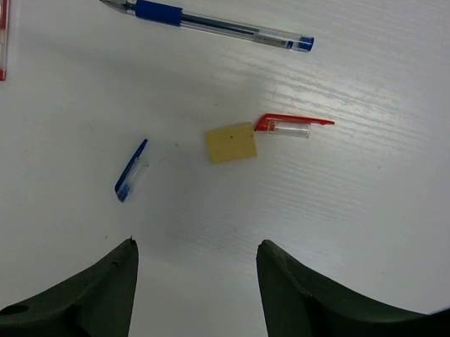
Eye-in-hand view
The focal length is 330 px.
The red pen @ (2, 30) sits, compared with the blue pen @ (145, 9), to the left in the photo.
The side of the image the blue pen @ (145, 9) must move toward to reach the beige eraser is the right.
Toward the red pen @ (2, 30), the beige eraser must move in the image in this vertical direction: up.
Vertical direction of the beige eraser from the blue pen @ (145, 9) in the frame: down
